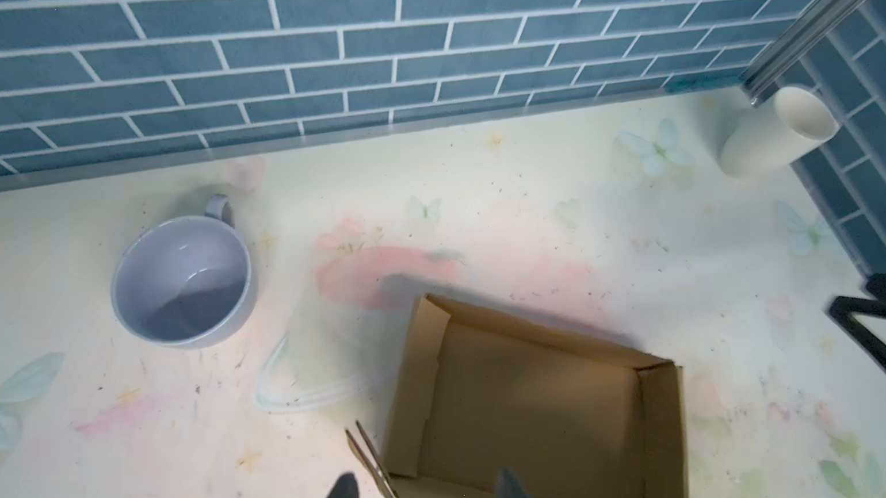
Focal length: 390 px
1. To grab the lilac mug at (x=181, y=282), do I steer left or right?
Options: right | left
left
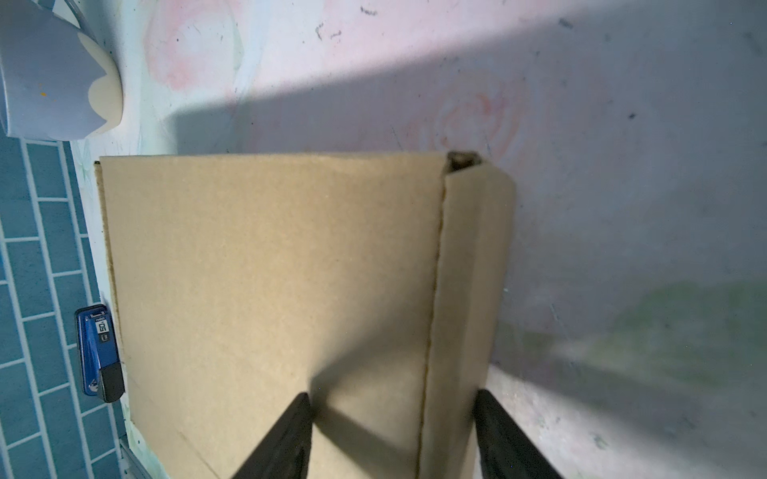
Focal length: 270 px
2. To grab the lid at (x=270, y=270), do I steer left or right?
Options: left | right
left
